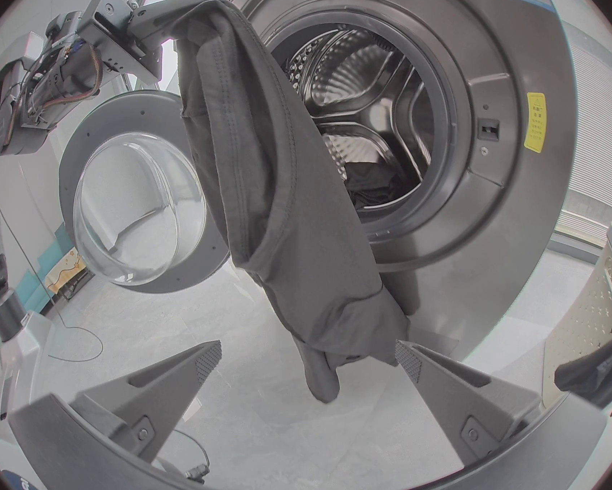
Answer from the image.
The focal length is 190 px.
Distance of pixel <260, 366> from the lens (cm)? Approx. 45.0cm
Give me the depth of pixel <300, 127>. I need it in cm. Approx. 11.8cm
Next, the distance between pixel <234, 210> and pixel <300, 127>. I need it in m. Approx. 0.075m
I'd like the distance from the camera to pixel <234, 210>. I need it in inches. Approx. 4.9in
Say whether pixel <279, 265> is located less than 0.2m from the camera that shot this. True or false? True
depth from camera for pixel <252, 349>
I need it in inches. Approx. 19.6in
